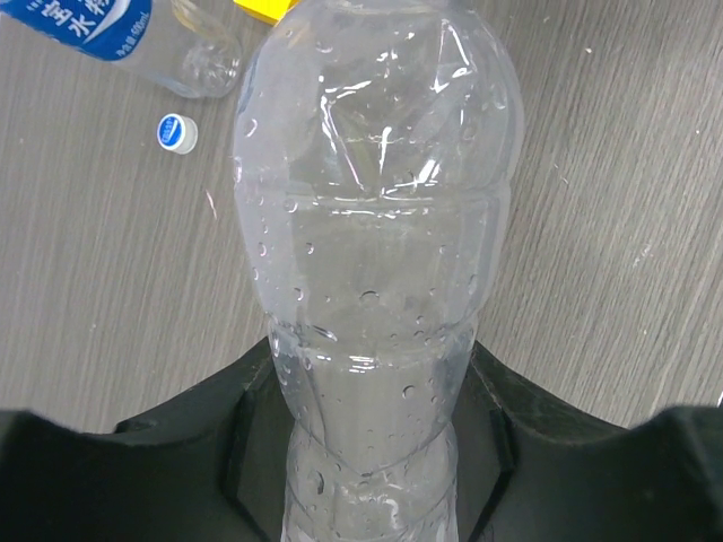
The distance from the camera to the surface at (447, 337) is 11 centimetres.
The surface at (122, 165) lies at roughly 44 centimetres from the camera.
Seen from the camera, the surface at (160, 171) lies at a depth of 42 centimetres.
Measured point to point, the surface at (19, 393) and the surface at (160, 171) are 29 centimetres apart.
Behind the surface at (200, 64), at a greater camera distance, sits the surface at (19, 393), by 15 centimetres.
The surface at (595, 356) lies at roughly 28 centimetres from the camera.
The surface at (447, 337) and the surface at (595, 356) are 22 centimetres apart.
